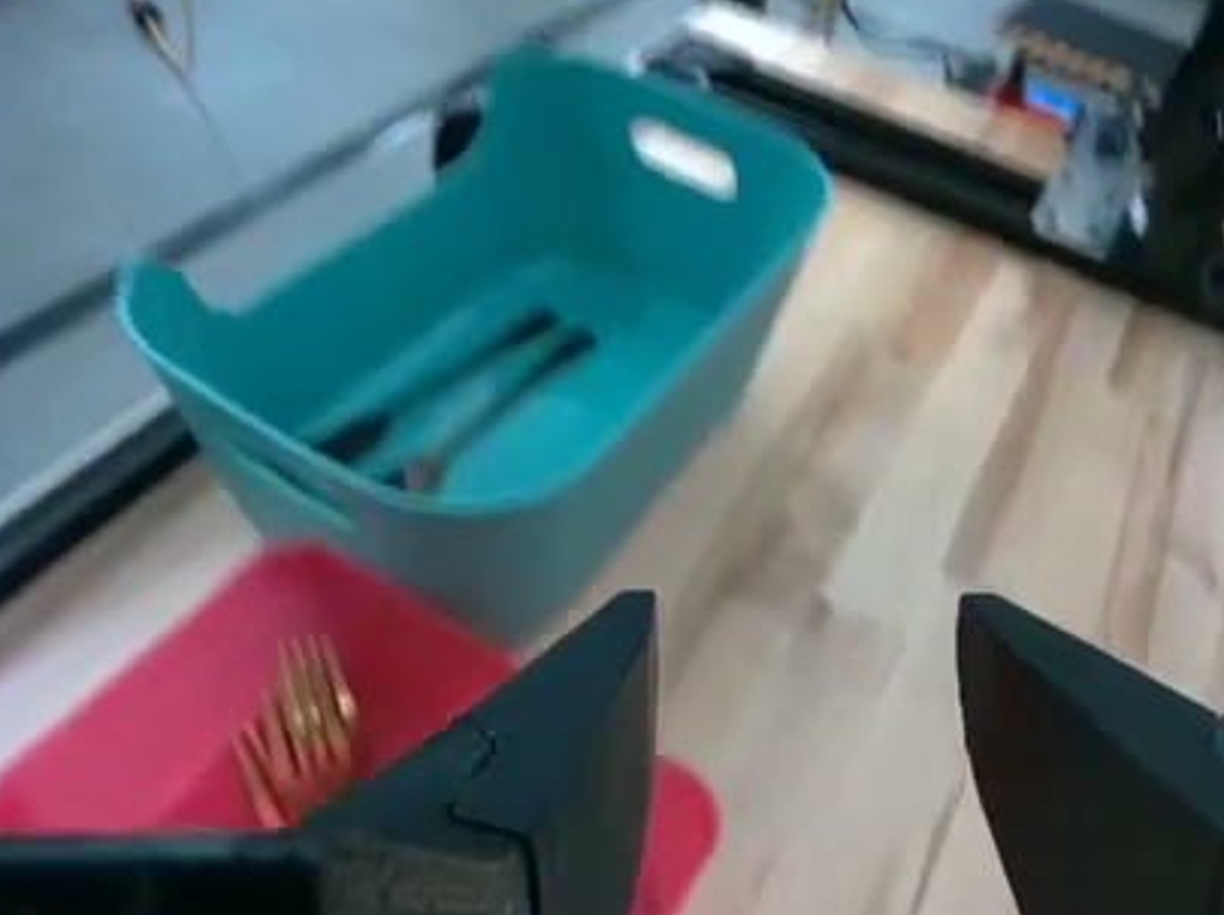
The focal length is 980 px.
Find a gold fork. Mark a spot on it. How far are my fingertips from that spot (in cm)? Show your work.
Where the fingertips would meet: pixel (812, 633), depth ≈ 11.0 cm
Gold fork: pixel (300, 738), depth ≈ 35.0 cm
Forward = object depth - fingertip depth = 35.0 - 11.0 = 24.0 cm
Right of the fingertips ≈ -16.1 cm
Down from the fingertips ≈ 8.0 cm
Straight-line distance = sqrt(forward^2 + right^2 + down^2) = sqrt(24.0^2 + (-16.1)^2 + 8.0^2) = 30.0 cm
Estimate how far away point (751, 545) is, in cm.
45.5
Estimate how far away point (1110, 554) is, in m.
0.48
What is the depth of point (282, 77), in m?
2.20
